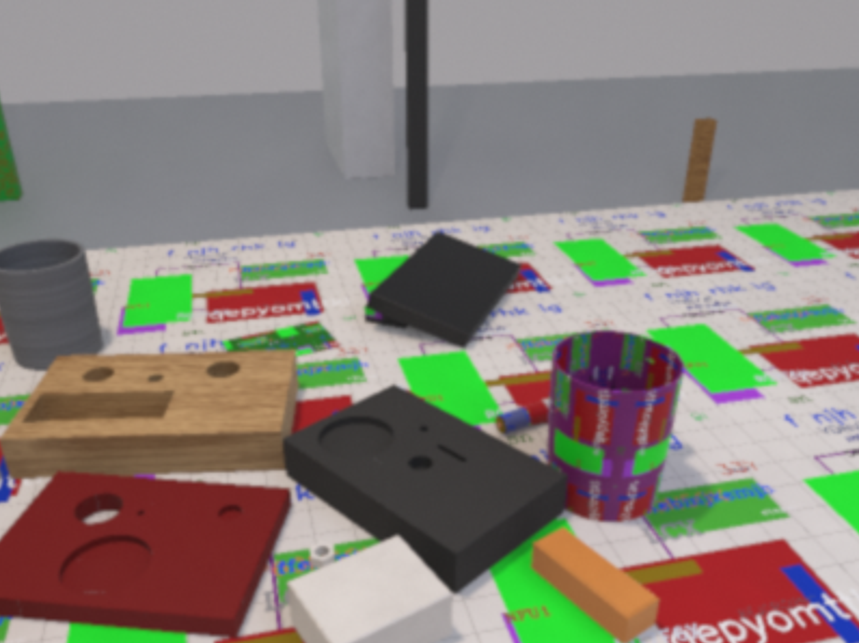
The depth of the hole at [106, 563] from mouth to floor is 0.005 meters.
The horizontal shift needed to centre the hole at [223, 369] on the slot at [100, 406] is 0.086 meters.
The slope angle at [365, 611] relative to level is 0 deg.
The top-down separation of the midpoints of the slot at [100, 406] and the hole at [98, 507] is 0.087 meters.
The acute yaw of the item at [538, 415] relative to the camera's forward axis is 60 deg.
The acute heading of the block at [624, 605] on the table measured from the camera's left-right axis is 54 deg.
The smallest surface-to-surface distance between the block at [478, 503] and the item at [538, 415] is 0.037 meters.
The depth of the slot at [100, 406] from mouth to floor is 0.021 meters.
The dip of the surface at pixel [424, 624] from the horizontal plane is 90 deg.
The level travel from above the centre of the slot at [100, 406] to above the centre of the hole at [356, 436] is 0.174 meters.
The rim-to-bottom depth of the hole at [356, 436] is 0.006 meters.
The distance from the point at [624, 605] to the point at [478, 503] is 0.097 meters.
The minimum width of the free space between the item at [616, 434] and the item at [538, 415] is 0.040 meters.
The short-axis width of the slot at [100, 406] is 0.035 meters.
